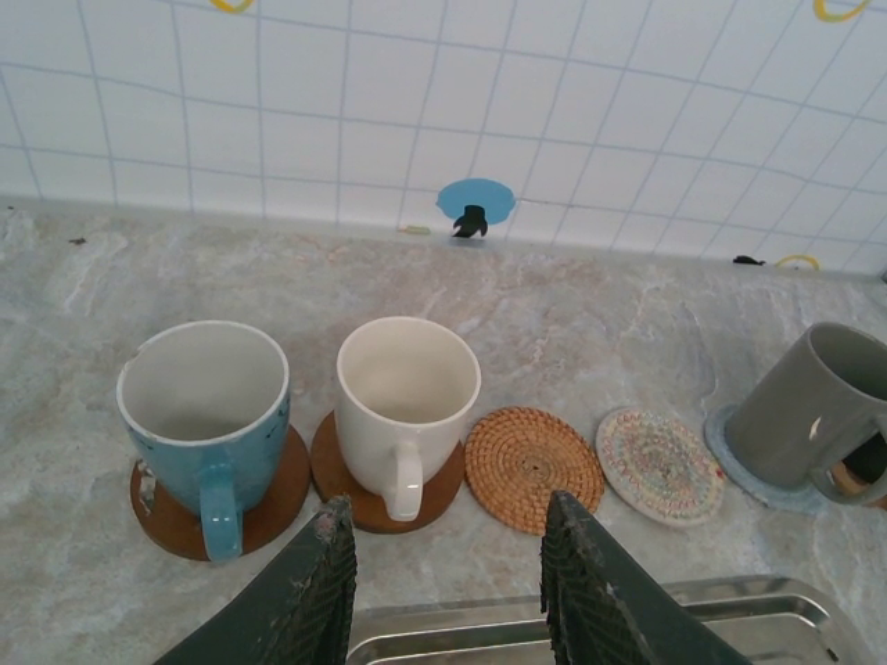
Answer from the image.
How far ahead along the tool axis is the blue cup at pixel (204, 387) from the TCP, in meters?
About 0.199m.
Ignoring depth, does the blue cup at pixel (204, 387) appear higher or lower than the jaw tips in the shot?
Higher.
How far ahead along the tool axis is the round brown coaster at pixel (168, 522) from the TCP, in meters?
About 0.164m.
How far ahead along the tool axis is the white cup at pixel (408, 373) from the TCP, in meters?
About 0.234m.
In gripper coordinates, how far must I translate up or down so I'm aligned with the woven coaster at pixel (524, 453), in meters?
Down 0.197m.
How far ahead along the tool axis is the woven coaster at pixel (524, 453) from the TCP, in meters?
About 0.256m.
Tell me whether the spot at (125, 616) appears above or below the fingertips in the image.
Below.
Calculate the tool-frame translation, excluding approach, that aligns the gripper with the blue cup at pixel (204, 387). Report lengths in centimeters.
Left 14.3cm, then down 10.1cm.
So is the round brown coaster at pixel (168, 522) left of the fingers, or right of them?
Left.
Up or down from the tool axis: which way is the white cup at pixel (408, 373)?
Down.
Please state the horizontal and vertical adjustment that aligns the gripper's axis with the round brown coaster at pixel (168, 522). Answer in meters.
Left 0.166m, then down 0.175m.
